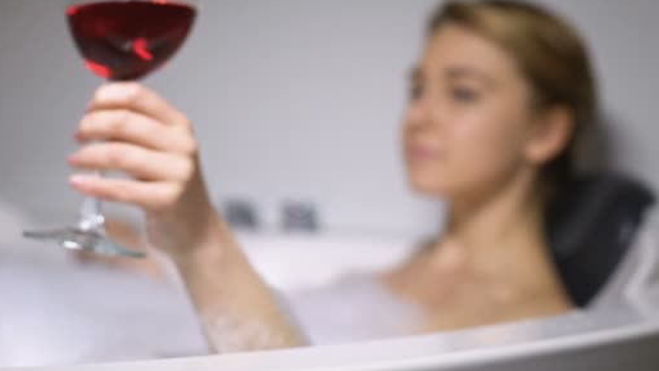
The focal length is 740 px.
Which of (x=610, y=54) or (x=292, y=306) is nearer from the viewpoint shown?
(x=292, y=306)

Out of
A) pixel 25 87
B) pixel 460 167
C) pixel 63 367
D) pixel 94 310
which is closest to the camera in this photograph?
pixel 63 367

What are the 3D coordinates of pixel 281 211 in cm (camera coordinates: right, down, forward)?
(-8, 4, 125)

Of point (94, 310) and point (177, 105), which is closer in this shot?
point (177, 105)

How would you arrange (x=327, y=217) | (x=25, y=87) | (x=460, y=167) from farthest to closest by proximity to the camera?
(x=327, y=217) > (x=460, y=167) > (x=25, y=87)

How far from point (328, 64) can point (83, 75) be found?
2.14 ft

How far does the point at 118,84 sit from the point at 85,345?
7.4 inches

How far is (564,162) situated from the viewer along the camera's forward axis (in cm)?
125

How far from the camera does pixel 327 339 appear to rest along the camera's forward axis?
31.0 inches

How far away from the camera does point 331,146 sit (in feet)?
4.27

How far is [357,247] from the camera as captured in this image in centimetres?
133

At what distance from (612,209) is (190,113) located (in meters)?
0.79

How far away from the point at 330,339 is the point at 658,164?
81 centimetres

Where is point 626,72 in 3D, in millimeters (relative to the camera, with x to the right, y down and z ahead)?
(520, -198, 1286)

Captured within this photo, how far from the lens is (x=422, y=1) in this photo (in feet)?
4.42

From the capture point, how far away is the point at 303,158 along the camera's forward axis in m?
1.22

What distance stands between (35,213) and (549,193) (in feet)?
2.88

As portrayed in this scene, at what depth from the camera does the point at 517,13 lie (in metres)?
1.15

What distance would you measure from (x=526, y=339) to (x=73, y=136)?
13.2 inches

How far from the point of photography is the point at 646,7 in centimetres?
122

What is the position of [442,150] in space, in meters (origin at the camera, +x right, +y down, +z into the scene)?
(0.17, -0.05, 1.13)

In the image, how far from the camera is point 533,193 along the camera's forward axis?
1.22 m

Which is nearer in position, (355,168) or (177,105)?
(177,105)
